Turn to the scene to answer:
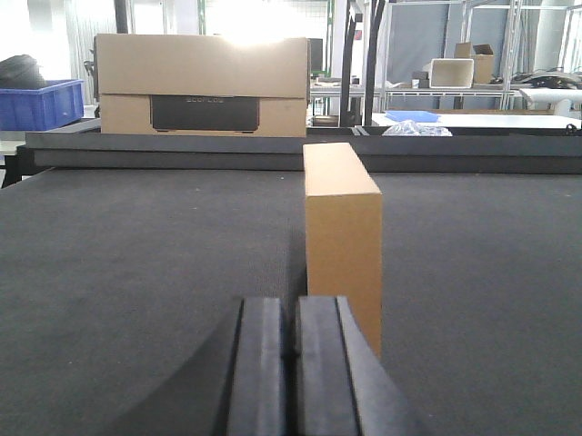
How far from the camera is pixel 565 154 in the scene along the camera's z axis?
1027 mm

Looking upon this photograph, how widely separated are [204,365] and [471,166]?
1.062 meters

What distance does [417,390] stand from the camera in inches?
13.64

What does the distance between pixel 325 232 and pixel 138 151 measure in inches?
31.34

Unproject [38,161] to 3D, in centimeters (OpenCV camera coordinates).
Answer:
(-56.1, -8.6, 103.5)

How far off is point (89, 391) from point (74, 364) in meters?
0.042

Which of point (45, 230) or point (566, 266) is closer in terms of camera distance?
point (566, 266)

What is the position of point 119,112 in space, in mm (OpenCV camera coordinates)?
(-376, -200, 1034)

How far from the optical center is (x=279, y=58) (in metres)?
1.008

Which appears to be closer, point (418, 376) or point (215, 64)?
point (418, 376)

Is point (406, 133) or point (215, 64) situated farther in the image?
point (406, 133)

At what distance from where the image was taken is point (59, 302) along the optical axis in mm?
470

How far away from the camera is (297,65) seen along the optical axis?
1012 mm

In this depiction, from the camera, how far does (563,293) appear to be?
49.3 cm

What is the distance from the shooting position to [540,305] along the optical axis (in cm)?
46.8

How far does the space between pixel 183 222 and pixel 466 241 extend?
16.72 inches

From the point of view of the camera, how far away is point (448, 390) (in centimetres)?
34.7

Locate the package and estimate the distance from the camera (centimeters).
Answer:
(341, 236), 33.8 centimeters
